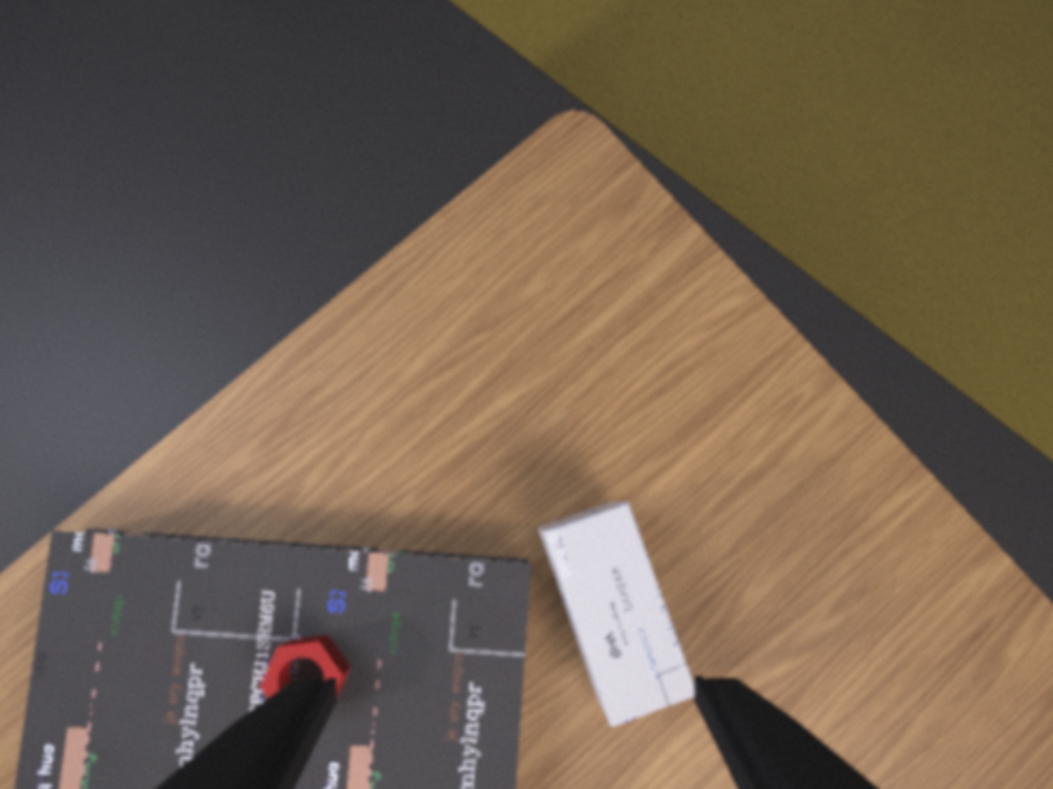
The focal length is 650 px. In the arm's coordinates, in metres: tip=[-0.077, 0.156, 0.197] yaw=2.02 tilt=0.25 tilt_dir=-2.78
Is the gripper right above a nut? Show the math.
Nut: pixel (312, 648)
Going straight down, the gripper lands at: (508, 593)
Gap right in the picture ≈ -0.070 m
Gap up in the picture ≈ -0.016 m
Picture right, in the arm's axes = (cos(yaw), sin(yaw)) = (cos(2.02), sin(2.02)) = (-0.434, 0.901)
Picture up, in the arm's axes = (-sin(yaw), cos(yaw)) = (-0.901, -0.434)
Move = gap right × picture right + gap up × picture up = -0.070 × (-0.434, 0.901) + (-0.016) × (-0.901, -0.434) = (0.045, -0.056) m
Goal = tip + move = (-0.077, 0.156) + (0.045, -0.056) = (-0.032, 0.100) m
Length of the move = √(0.045² + (-0.056)²) = 0.072 m
Lined up (within 0.02 m)? 0.072 ≥ 0.02, so no
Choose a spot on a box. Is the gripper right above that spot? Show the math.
Box: pixel (616, 612)
Going straight down, the gripper lands at: (508, 593)
Gap right in the picture ≈ 0.039 m
Gap up in the picture ≈ -0.004 m
Picture right, in the arm's axes = (cos(yaw), sin(yaw)) = (cos(2.02), sin(2.02)) = (-0.434, 0.901)
Picture up, in the arm's axes = (-sin(yaw), cos(yaw)) = (-0.901, -0.434)
Move = gap right × picture right + gap up × picture up = 0.039 × (-0.434, 0.901) + (-0.004) × (-0.901, -0.434) = (-0.013, 0.037) m
Goal = tip + move = (-0.077, 0.156) + (-0.013, 0.037) = (-0.090, 0.193) m
Length of the move = √((-0.013)² + 0.037²) = 0.039 m
Lined up (within 0.02 m)? 0.039 ≥ 0.02, so no
